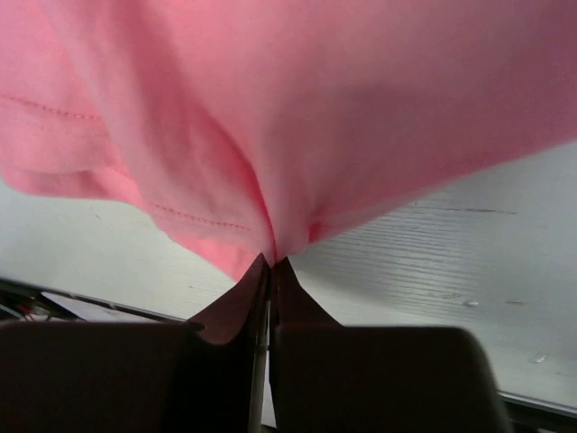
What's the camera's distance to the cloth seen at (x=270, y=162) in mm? 107 mm
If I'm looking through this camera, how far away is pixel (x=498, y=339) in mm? 153 mm
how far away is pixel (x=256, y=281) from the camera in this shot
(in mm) 107 mm
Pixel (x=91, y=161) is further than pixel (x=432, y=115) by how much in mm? 50 mm
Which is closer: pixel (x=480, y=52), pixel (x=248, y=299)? pixel (x=480, y=52)
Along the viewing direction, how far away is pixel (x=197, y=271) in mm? 194 mm
